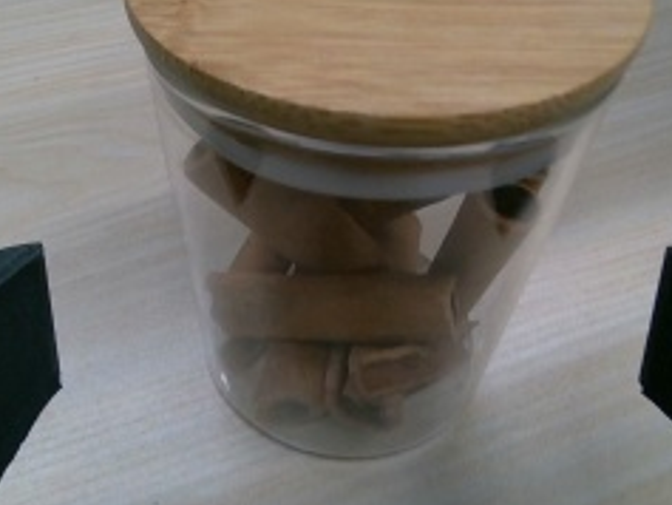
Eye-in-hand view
Query: Point x=208, y=35 is how far from the camera in m?
Result: 0.073 m
Query: Point x=537, y=131 and point x=344, y=409: which one is nearer to the camera?
Result: point x=537, y=131
Query: How far is point x=267, y=475 from where the picture was taken in m?
Result: 0.127 m
Query: Tell me the distance from the viewpoint to point x=7, y=486. Use m.
Result: 0.121 m
Query: how far between point x=537, y=131 and point x=338, y=58
Use m.
Result: 0.024 m
Query: does point x=338, y=58 exceed 0.2 m in distance from the camera
Yes or no?
Result: no
Query: I'd like to know the distance between point x=344, y=409 and point x=7, y=486. Use m.
Result: 0.071 m
